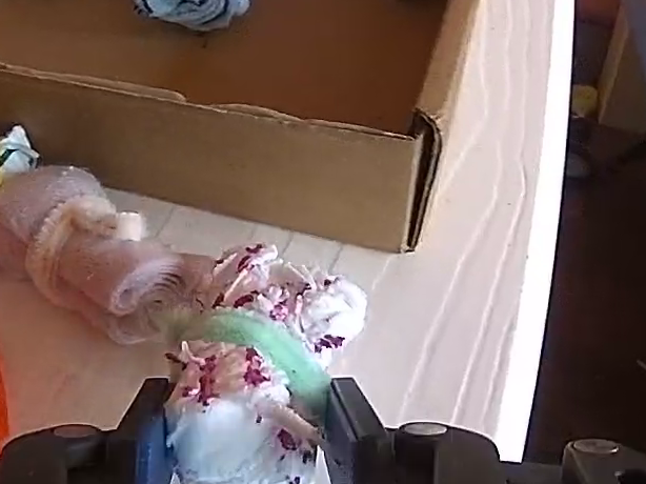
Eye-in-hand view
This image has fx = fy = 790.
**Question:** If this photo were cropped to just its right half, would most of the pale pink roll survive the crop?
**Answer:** No

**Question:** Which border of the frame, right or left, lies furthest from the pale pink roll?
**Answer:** Right

